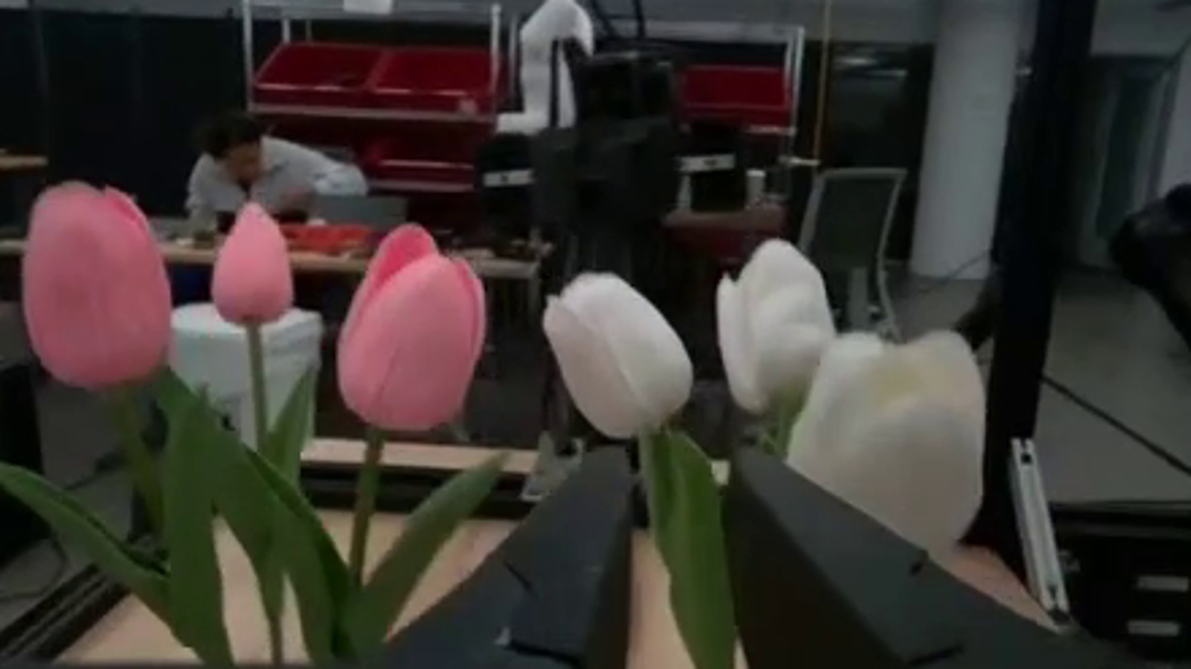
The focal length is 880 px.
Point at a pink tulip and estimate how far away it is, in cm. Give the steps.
Position in the image: (96, 283)
Endpoints: (96, 190), (96, 388)
Apparent size = 388 - 190 = 198 px
Actual size ≈ 4.9 cm
Depth = focal length × actual size / apparent size = 880 × 4.9 / 198 = 21.8 cm
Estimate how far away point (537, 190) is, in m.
0.559
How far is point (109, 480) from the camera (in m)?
2.806
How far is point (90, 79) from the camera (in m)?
3.647
